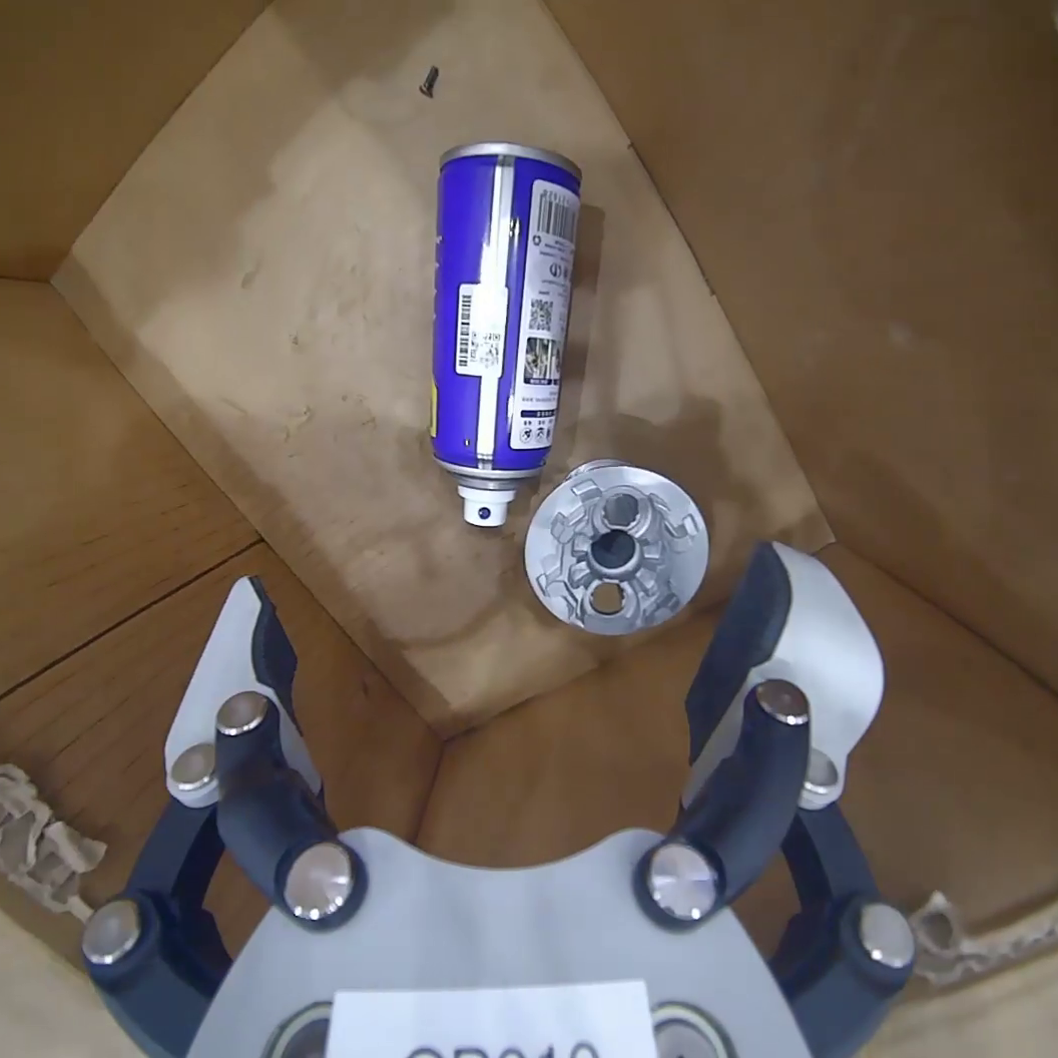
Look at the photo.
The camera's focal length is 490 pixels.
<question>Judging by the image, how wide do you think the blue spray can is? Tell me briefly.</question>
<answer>About 4 centimetres.</answer>
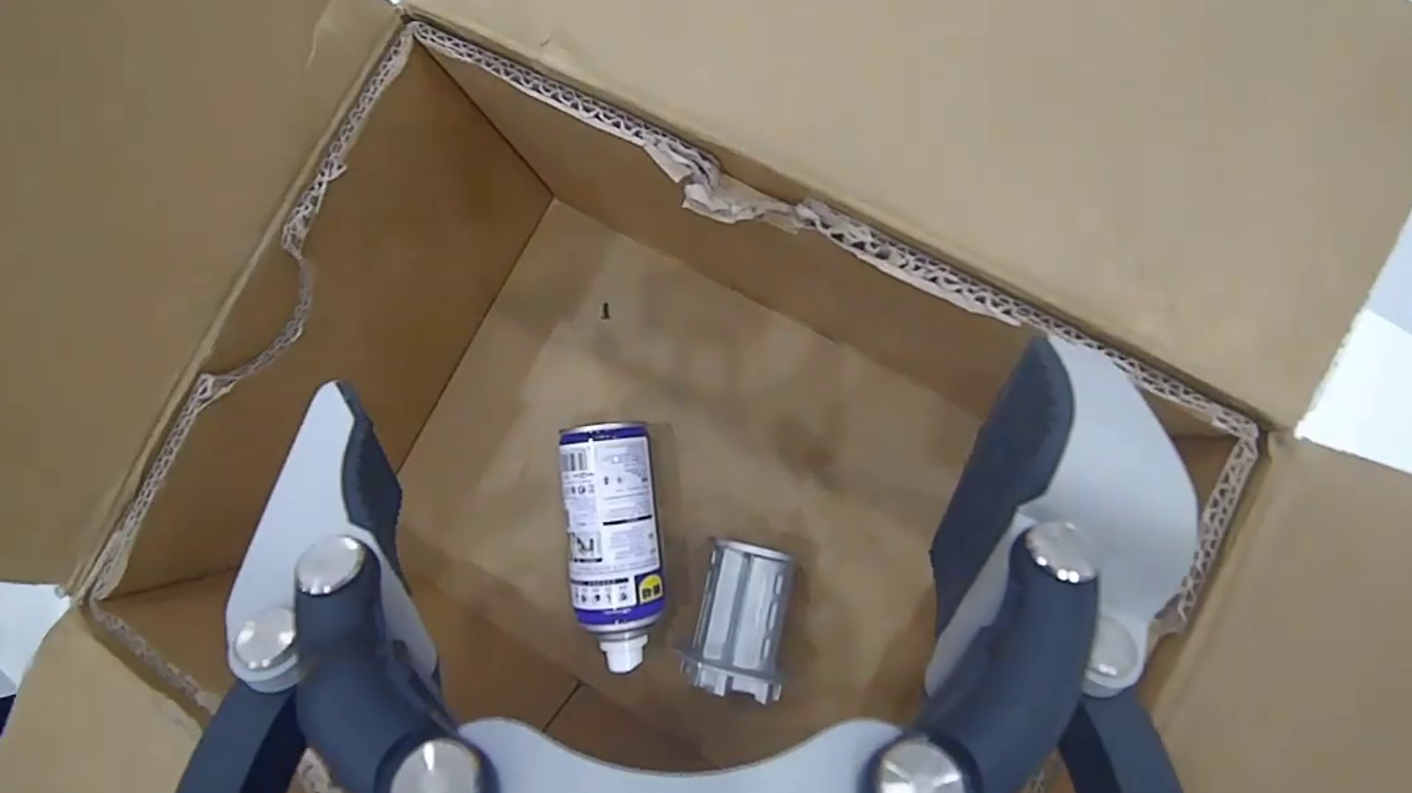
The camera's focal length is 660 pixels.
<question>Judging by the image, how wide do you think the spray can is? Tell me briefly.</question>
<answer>About 4 centimetres.</answer>
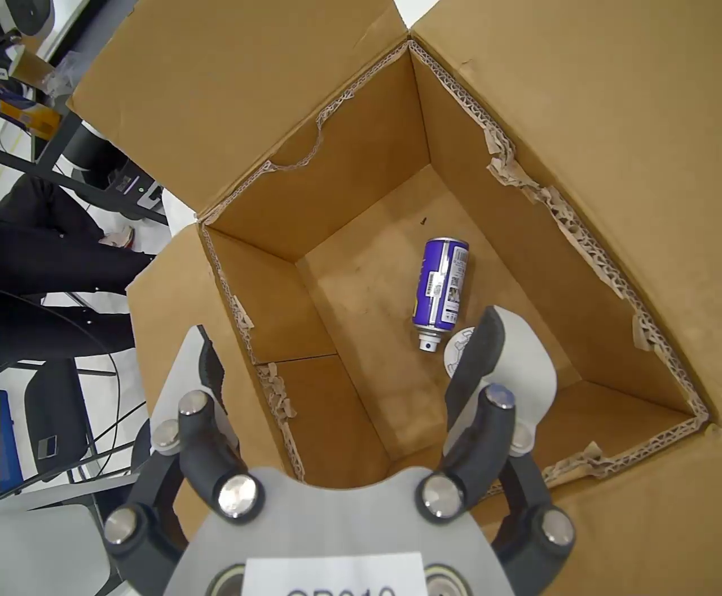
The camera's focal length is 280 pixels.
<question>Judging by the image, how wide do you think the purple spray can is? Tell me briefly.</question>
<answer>About 4 centimetres.</answer>
